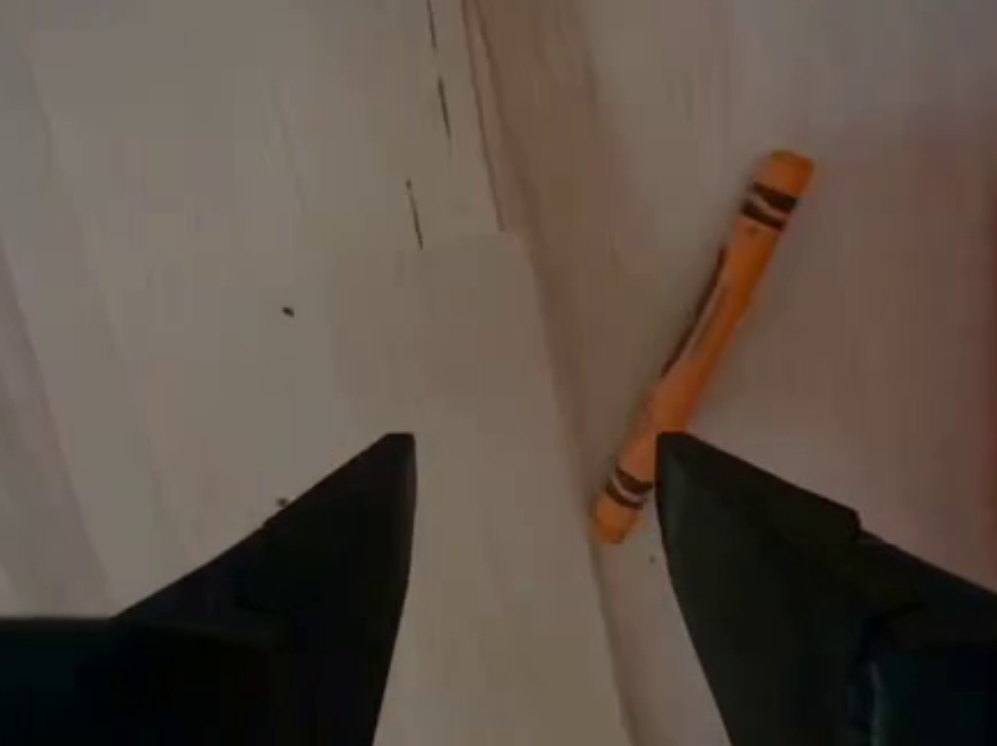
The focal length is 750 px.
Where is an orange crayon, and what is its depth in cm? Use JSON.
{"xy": [694, 350], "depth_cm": 14.2}
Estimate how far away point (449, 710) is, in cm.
17.0
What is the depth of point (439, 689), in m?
0.17
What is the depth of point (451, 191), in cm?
14.5
